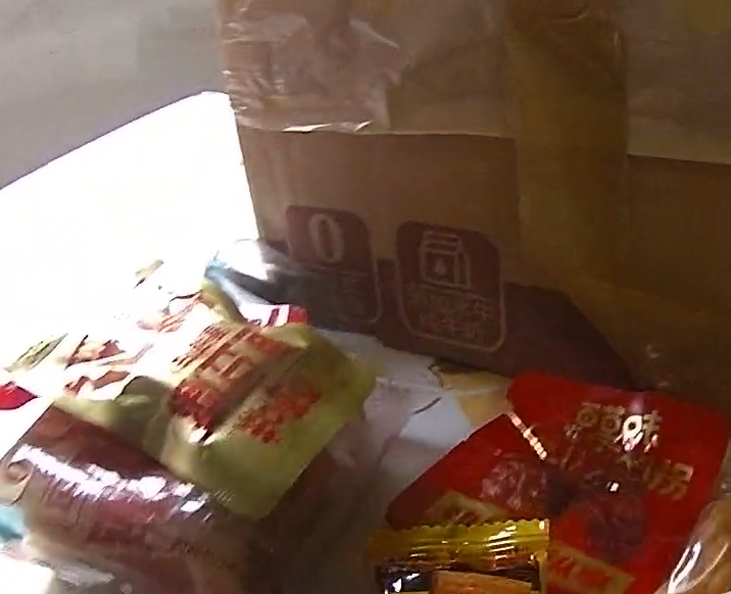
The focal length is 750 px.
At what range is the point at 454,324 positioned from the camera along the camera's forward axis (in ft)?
0.791

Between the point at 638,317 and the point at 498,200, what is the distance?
0.050 metres

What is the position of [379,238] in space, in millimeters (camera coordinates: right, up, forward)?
(4, 18, 240)

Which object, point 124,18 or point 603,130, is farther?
point 124,18

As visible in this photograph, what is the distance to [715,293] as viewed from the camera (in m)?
0.183

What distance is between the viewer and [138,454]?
0.162 m

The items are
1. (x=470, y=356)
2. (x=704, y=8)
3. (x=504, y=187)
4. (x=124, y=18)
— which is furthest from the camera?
(x=124, y=18)

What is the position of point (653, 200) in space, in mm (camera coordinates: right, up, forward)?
(71, 26, 181)

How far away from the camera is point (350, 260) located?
253 mm

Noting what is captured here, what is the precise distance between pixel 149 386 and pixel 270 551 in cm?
4.6

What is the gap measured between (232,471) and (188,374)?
0.091 feet

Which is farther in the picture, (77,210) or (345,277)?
(77,210)

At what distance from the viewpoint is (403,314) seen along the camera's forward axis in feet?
0.825

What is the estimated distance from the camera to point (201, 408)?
165 millimetres

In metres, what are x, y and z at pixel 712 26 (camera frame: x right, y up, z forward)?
(0.074, 0.064, 0.152)

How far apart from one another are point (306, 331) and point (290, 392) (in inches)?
0.81

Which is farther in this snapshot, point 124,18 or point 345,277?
point 124,18

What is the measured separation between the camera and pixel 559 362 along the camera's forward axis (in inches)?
8.86

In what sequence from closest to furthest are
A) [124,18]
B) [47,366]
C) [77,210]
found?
[47,366]
[77,210]
[124,18]

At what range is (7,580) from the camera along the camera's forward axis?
0.627 ft

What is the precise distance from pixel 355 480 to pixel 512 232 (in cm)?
8.1

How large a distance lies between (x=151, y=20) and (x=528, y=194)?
1024mm

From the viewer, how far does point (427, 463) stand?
20.8 centimetres
